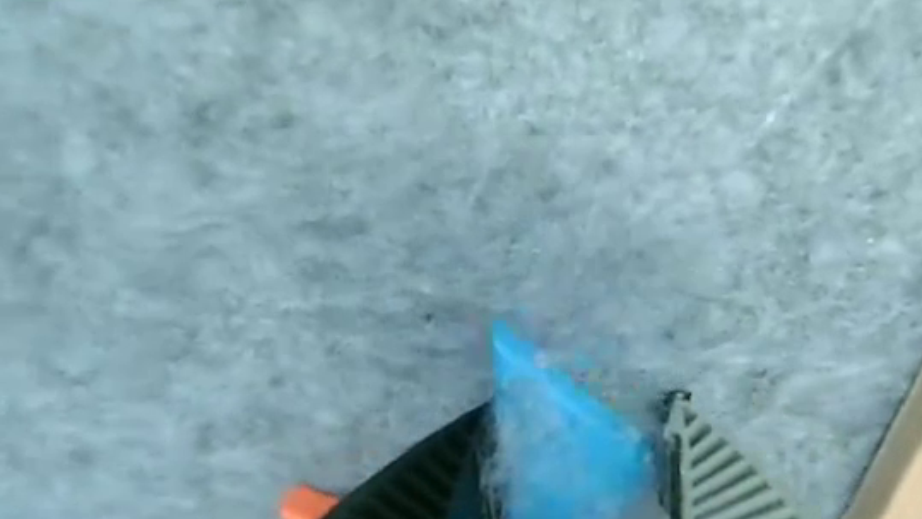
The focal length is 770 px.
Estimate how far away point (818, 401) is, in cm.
12.4
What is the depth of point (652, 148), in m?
0.108
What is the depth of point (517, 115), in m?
0.106
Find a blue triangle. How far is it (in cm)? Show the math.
Position in the image: (572, 459)
Opposite edges: (498, 461), (648, 450)
Size in pixels = √((648 − 498)² + (461 − 450)²) = 150 px
Physical size ≈ 2.4 cm
Depth = focal length × physical size ÷ size in pixels = 770 × 2.4 ÷ 150 = 12.3 cm
